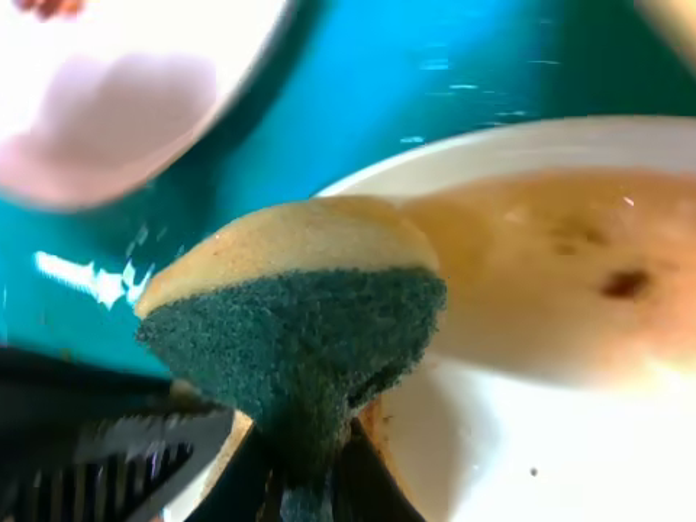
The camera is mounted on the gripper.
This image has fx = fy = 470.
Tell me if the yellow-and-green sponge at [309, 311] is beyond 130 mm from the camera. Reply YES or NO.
NO
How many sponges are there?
Just one
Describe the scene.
A black gripper is squeezing a two-tone sponge, yellowish on one side and dark green on the other. Beside it is a white dish with orange-brown staining, on a shiny blue-green surface. Part of another pale dish shows in the top left corner.
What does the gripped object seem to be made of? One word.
Sponge
